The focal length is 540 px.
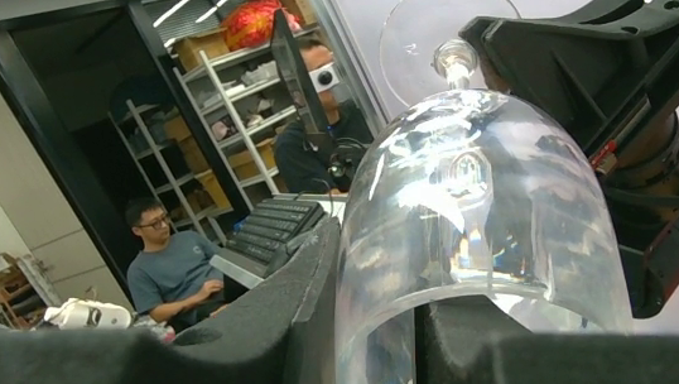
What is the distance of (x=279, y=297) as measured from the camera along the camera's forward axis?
9.4cm

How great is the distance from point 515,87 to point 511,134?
0.122 m

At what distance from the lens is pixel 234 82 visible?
14.380ft

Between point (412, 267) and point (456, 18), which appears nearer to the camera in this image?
point (412, 267)

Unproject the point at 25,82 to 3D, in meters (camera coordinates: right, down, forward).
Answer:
(-2.084, -0.739, 3.850)

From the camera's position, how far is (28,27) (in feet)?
12.707

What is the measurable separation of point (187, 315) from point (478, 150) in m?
2.962

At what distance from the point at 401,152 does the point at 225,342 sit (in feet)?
0.237

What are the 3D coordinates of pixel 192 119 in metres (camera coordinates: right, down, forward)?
(-1.132, -0.574, 4.384)

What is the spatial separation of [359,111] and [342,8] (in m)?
0.169

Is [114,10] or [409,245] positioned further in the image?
[114,10]

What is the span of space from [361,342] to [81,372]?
8.0 cm

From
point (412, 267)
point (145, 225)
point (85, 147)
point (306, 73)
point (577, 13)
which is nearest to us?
point (412, 267)

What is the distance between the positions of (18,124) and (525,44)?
428.5 centimetres

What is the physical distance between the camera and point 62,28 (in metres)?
4.237

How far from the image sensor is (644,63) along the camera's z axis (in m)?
0.241

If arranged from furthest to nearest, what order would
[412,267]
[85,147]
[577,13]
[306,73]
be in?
[85,147] > [306,73] > [577,13] > [412,267]

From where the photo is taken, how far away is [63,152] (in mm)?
3925

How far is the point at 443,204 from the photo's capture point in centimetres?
11.0

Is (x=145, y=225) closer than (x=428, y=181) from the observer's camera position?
No

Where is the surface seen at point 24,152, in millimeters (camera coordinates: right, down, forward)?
(-2134, -280, 3958)

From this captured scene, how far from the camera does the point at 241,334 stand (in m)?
0.077

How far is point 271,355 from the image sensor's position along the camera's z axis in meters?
0.063
